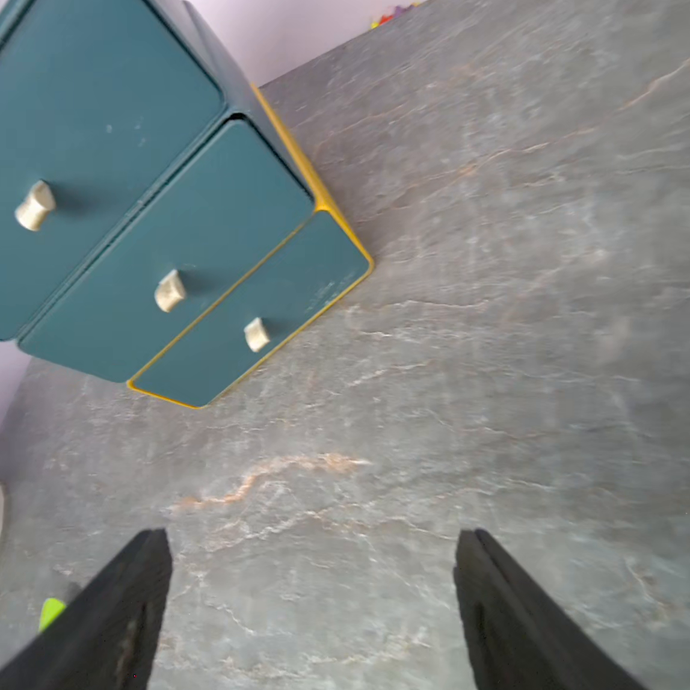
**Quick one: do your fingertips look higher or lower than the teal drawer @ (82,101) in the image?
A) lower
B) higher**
A)

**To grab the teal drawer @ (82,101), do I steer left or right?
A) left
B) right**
A)

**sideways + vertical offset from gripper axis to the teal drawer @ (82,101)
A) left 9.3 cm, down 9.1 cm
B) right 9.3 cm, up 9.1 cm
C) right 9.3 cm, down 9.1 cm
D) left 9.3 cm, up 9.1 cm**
D)

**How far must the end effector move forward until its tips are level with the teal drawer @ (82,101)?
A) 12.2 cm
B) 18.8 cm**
A)

